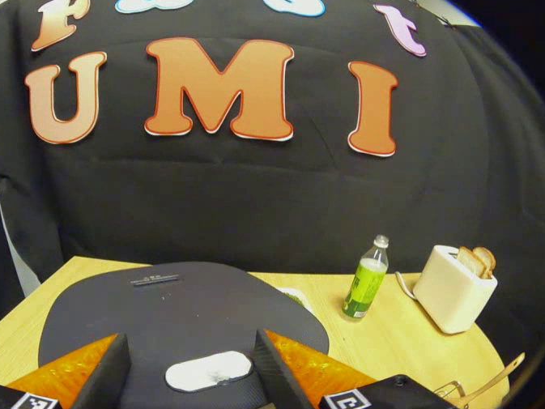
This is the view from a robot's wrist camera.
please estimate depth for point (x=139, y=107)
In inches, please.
21.6in.
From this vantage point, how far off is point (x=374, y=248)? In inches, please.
19.1in.
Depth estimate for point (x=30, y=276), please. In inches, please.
27.5in.
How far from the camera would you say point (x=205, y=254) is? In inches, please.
27.4in.
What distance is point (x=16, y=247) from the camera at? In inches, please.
24.4in.
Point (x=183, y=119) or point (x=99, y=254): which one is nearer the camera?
Point (x=183, y=119).
